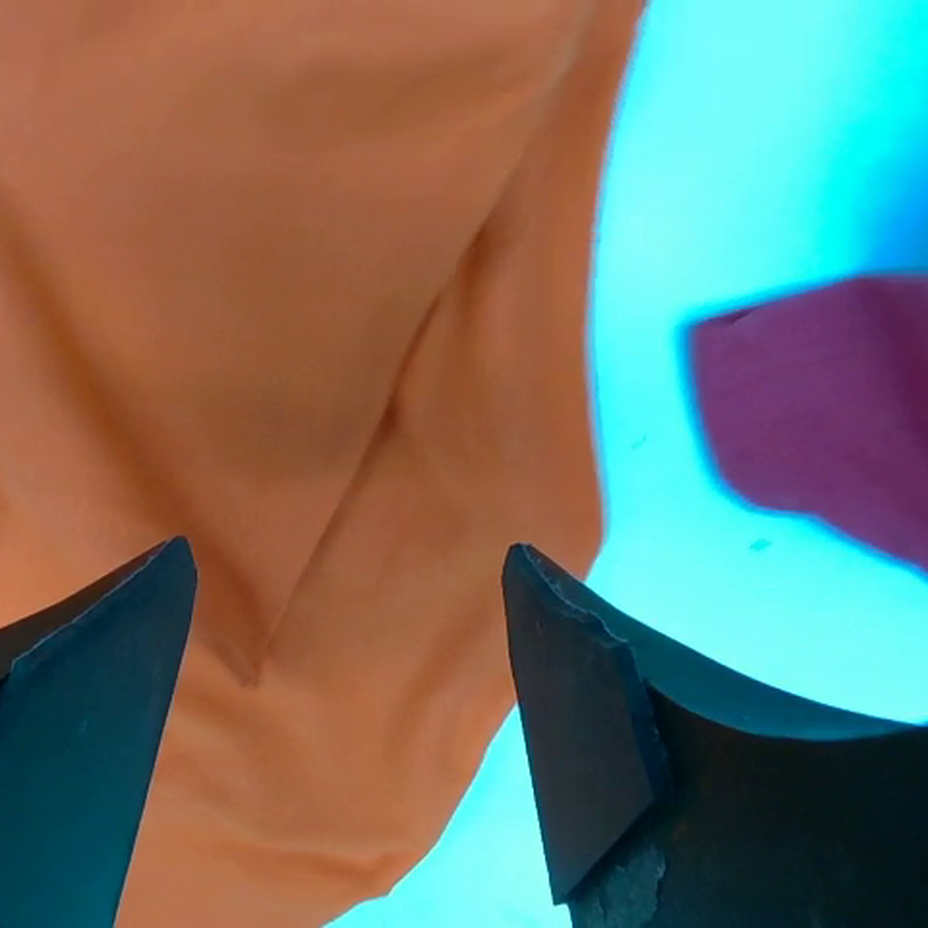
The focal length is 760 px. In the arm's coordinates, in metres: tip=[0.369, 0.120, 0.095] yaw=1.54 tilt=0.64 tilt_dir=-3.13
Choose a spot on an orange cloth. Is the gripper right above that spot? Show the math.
Orange cloth: at (128, 271)
Spot straight below the gripper: (368, 466)
Gap right in the picture ~ -0.067 m
Gap up in the picture ~ 0.057 m
Picture right, in the arm's axes = (cos(yaw), sin(yaw)) = (cos(1.54), sin(1.54)) = (0.031, 1.000)
Picture up, in the arm's axes = (-sin(yaw), cos(yaw)) = (-1.000, 0.031)
Move = gap right * picture right + gap up * picture up = -0.067 * (0.031, 1.000) + 0.057 * (-1.000, 0.031) = (-0.059, -0.065) m
Goal = tip + move = (0.369, 0.120) + (-0.059, -0.065) = (0.310, 0.055) m
Distance to move = sqrt((-0.059)**2 + (-0.065)**2) = 0.088 m
Lined up (within 0.02 m)? 0.088 >= 0.02, so no
